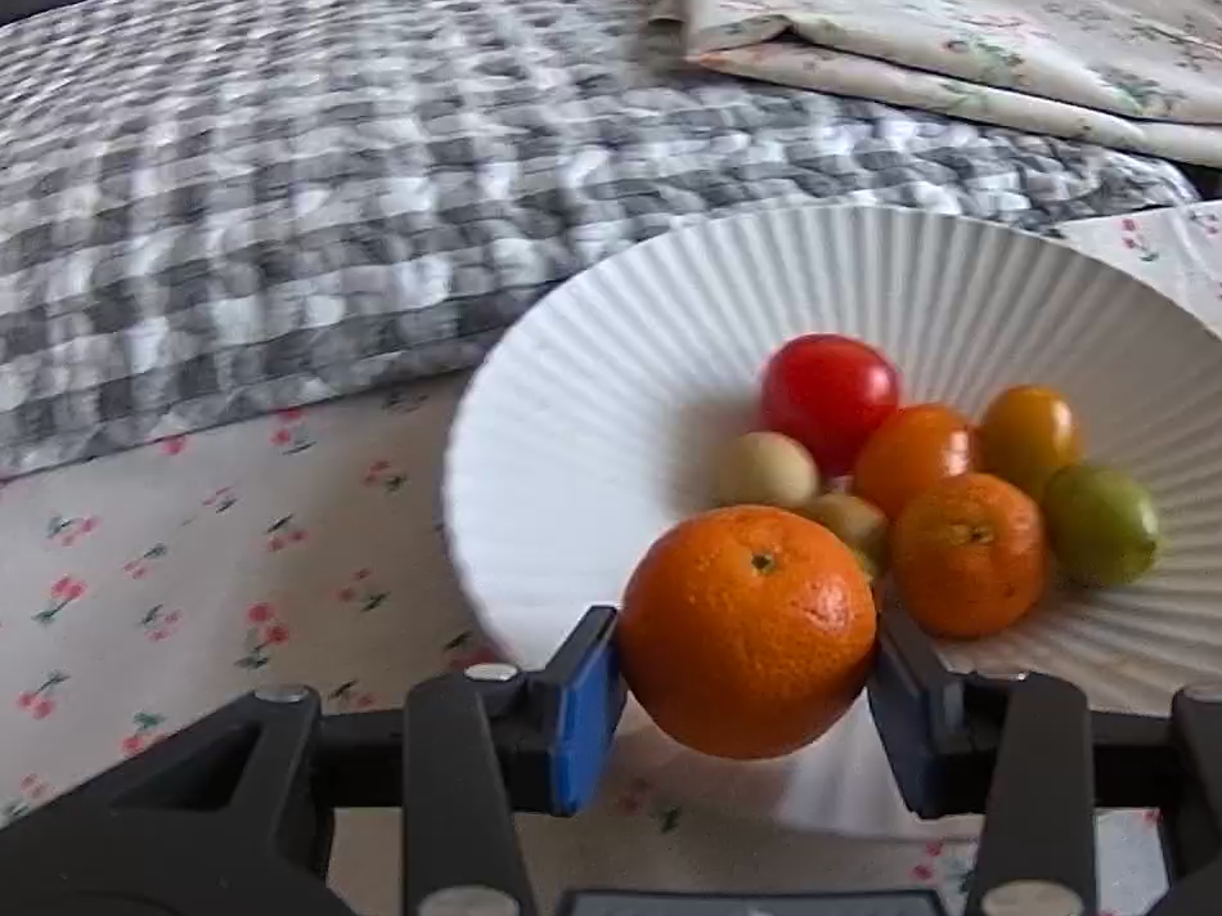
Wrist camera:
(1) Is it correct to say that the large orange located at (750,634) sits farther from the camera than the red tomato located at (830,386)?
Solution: no
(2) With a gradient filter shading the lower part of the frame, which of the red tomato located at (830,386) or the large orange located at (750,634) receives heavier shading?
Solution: the large orange
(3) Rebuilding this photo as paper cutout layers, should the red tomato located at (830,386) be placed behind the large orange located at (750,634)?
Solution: yes
